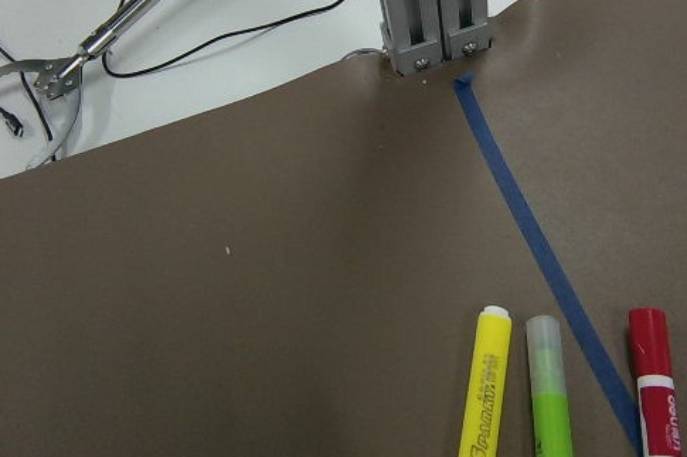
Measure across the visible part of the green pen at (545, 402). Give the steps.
Physical size ≈ 1.5 cm
Endpoints: (533, 404), (567, 401)
Size in the image = sqrt((567 - 533)^2 + (404 - 401)^2) = 34 px
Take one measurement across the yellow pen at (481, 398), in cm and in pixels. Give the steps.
Physical size ≈ 1.6 cm
Endpoints: (467, 396), (502, 401)
Size in the image = sqrt((502 - 467)^2 + (401 - 396)^2) = 35 px
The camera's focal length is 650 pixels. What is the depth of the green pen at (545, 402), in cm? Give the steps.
Distance from the camera = focal length * physical size / size in the image = 650 * 1.5 / 34 = 28.7 cm
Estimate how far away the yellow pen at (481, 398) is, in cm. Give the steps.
Distance from the camera = focal length * physical size / size in the image = 650 * 1.6 / 35 = 29.7 cm
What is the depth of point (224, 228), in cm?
37.8
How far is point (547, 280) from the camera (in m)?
0.331
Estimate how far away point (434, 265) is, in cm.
34.5
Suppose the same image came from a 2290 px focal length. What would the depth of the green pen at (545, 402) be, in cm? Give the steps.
Distance from the camera = focal length * physical size / size in the image = 2290 * 1.5 / 34 = 101.0 cm
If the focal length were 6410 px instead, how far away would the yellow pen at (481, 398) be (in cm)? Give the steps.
Distance from the camera = focal length * physical size / size in the image = 6410 * 1.6 / 35 = 293.0 cm
